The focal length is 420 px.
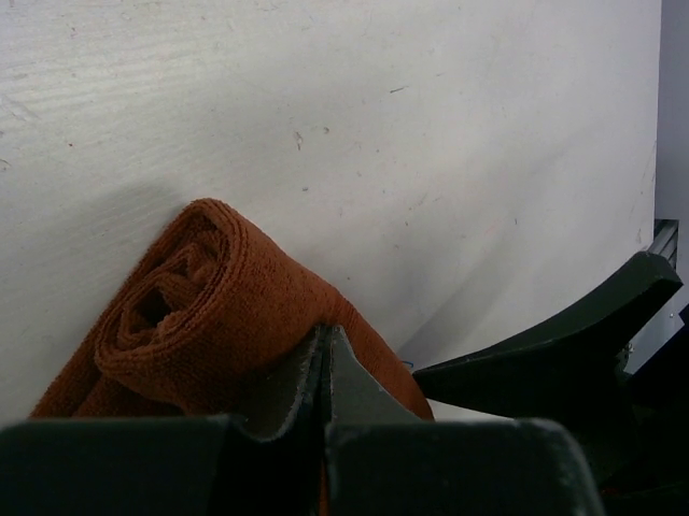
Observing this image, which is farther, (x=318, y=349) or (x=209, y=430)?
(x=318, y=349)

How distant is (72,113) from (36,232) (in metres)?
0.036

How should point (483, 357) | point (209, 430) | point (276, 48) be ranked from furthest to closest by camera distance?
point (483, 357) → point (276, 48) → point (209, 430)

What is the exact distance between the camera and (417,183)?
0.221 metres

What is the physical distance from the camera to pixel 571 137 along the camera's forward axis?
32.8 centimetres

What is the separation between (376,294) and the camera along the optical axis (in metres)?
0.213

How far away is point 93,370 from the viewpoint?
0.128m

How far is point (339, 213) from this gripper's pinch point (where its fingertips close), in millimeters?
63

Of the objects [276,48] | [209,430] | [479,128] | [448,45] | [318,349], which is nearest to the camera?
[209,430]

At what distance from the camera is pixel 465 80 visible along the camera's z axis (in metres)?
0.234

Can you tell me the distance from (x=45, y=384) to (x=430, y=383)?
154 millimetres

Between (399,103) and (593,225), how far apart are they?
0.898 ft

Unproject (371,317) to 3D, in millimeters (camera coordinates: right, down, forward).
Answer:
(10, 29, 214)

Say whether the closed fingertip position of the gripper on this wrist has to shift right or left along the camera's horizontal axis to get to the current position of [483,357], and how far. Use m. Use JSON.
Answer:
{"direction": "right", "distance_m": 0.069}

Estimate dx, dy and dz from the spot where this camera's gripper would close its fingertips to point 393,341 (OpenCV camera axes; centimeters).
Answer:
(3.1, 1.9, 8.0)

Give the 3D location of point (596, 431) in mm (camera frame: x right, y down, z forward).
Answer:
(108, 75, 183)

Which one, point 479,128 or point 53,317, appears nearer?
point 53,317

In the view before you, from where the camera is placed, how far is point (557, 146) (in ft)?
1.037

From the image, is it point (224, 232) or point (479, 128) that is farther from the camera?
point (479, 128)

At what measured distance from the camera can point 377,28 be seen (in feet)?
0.618

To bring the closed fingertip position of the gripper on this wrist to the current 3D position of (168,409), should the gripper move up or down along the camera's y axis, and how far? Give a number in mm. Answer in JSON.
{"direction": "down", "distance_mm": 22}

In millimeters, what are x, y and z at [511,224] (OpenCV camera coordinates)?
(111, -26, 289)

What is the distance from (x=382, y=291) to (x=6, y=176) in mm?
156

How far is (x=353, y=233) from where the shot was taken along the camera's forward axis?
198mm

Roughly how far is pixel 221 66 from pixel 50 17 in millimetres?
49

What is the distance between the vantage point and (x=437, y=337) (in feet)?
0.830

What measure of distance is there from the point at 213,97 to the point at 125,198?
4.6cm
